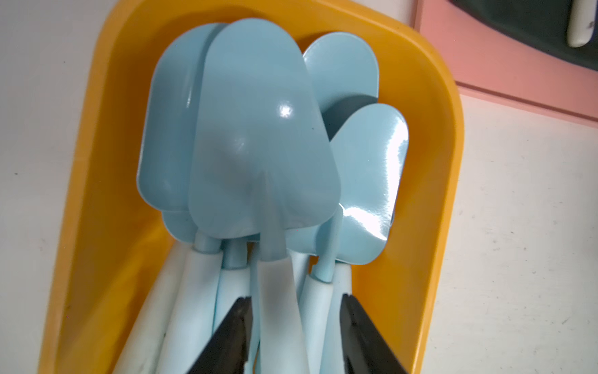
Which lies at a shorter distance from the camera: the spot at (x=542, y=145) or the blue shovels at (x=263, y=136)?
the blue shovels at (x=263, y=136)
Tell me the distance between the spot at (x=229, y=28) and the yellow box at (x=433, y=154).
11.5 cm
Q: distance between the blue shovels at (x=263, y=136) and the spot at (x=312, y=60)?
4.7 cm
Measure how far the spot at (x=506, y=247) and the spot at (x=542, y=145) are from each other.
9.3 cm
